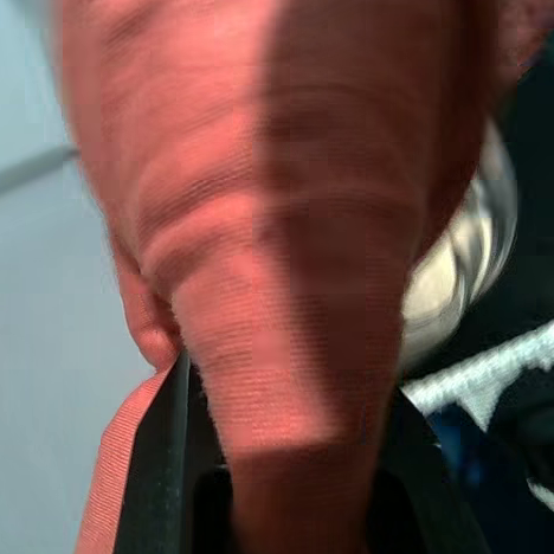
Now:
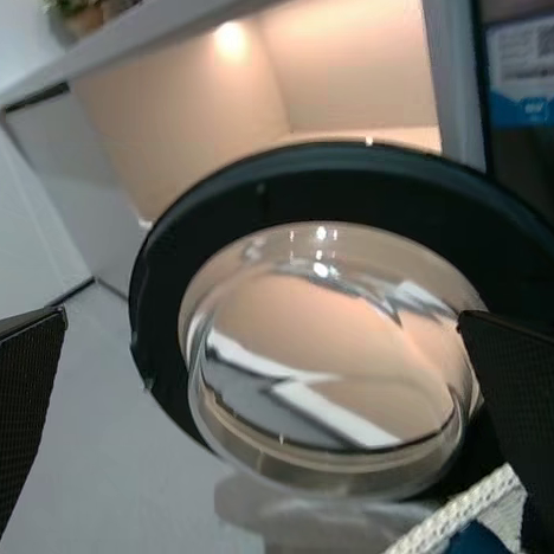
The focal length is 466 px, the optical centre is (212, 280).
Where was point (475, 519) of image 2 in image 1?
[459, 401]
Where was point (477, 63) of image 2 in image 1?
out of view
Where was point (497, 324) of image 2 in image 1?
on the gripper
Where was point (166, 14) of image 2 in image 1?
out of view
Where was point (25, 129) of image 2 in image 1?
out of view
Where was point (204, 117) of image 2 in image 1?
out of view
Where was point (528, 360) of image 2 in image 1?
on the gripper
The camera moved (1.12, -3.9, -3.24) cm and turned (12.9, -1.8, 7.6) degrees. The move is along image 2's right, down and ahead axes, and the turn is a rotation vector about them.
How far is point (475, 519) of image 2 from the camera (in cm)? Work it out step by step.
In image 1: (459, 401)
Lens distortion: small
With the camera's turn undone = (459, 401) rotated by (-12.9, 1.8, -7.6) degrees = (522, 485)
Shift in x = 522 - 475 = 47 px
Pixels from centre = 522 - 212 = 310 px
Depth = (focal length * move right - pixels from centre * move ahead) / shift = (466 * 1.12 - 310 * (-3.24)) / 47 = (521.92 - (-1004.4)) / 47 = 1526.32 / 47 = 32.5 cm
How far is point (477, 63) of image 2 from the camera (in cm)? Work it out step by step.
In image 1: out of view, so can't triangulate
Depth by eye ~ 35.0 cm
